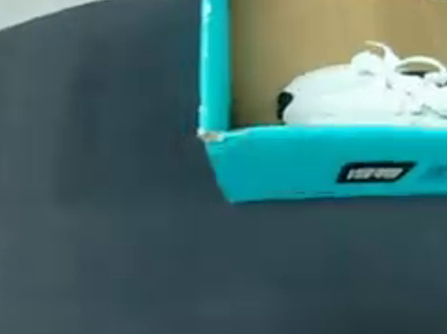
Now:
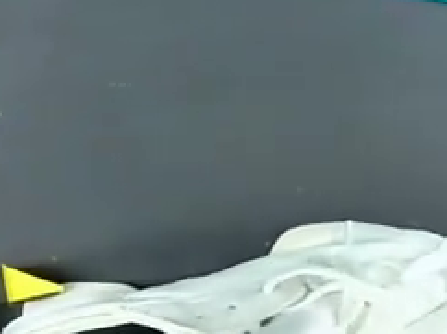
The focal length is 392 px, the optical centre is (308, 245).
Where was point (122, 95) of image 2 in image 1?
[46, 285]
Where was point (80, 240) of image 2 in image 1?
out of view
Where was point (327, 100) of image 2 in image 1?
[164, 304]
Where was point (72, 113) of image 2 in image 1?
[21, 291]
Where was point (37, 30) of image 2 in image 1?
[5, 226]
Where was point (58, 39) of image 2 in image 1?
[15, 237]
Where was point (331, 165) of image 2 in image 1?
out of view
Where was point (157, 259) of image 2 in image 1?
out of view
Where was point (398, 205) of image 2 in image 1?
out of view
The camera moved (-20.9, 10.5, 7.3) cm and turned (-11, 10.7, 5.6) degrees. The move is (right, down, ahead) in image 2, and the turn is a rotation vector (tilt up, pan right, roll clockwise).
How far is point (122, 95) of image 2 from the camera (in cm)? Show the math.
In image 1: (46, 285)
Lens distortion: too large to triangulate
Depth by eye ~ 21.3 cm
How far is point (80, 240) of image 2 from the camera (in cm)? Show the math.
In image 1: out of view, so can't triangulate
Depth by eye ~ 20.9 cm
